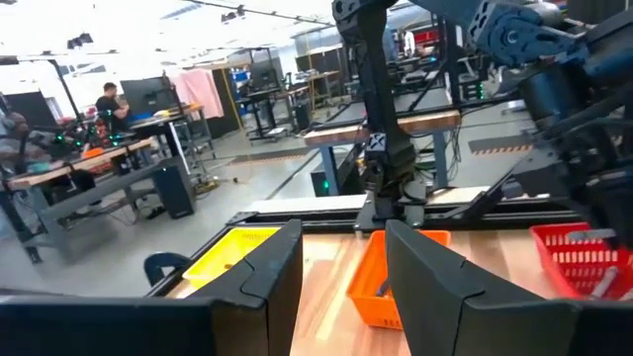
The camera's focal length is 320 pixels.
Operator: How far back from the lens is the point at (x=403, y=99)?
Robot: 1.962 meters
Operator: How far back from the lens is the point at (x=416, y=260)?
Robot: 0.078 meters
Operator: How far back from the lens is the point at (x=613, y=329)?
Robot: 0.036 meters
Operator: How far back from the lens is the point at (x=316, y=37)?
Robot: 5.207 meters
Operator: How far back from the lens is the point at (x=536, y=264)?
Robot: 0.436 meters
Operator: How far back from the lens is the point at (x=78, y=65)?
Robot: 3.880 meters
